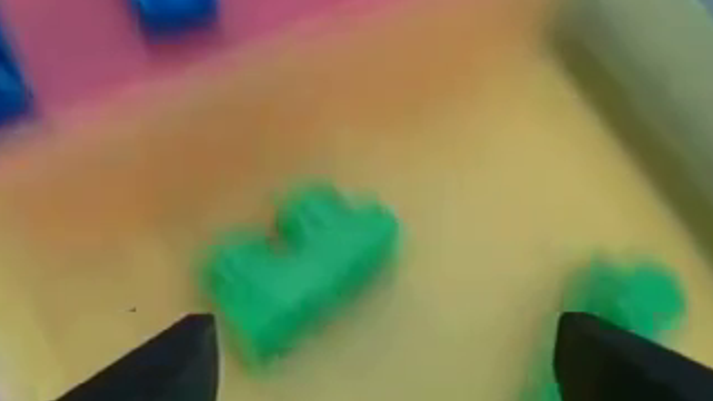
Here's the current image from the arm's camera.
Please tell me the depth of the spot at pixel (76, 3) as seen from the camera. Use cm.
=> 28.3 centimetres.
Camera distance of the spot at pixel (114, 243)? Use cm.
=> 24.4 centimetres.
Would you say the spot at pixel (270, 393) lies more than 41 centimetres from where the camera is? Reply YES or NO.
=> NO.
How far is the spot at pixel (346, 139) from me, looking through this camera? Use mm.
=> 276 millimetres.
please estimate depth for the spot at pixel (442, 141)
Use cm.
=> 28.8 centimetres.
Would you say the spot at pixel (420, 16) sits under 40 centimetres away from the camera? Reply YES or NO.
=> YES.
